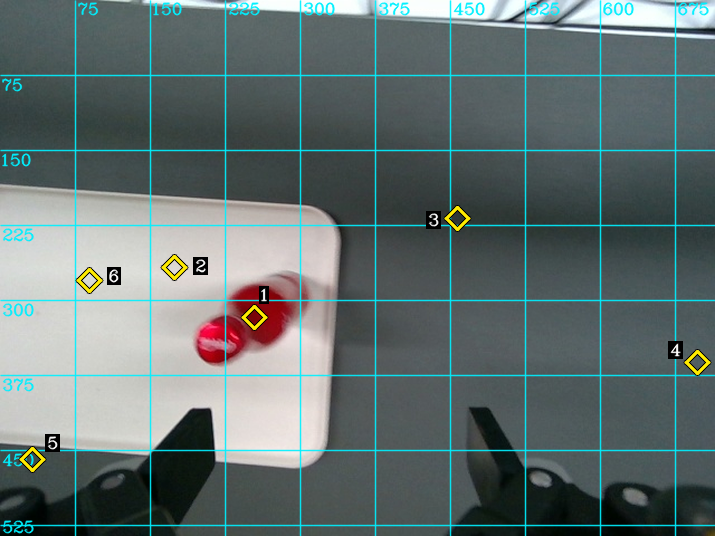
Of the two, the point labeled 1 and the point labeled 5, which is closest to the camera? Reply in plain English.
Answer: the point labeled 1
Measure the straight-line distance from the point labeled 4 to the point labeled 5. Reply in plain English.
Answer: That's roughly 713 mm.
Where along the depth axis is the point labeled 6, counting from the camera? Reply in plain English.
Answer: 442 mm from the camera.
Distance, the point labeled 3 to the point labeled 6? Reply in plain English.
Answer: The distance is about 384 mm.
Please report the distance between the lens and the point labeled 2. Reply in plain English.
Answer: Depth: 440 mm.
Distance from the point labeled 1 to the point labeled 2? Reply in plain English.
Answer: The distance is about 195 mm.
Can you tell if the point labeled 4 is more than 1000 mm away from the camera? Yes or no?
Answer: No
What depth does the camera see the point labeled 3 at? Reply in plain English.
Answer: Depth: 438 mm.
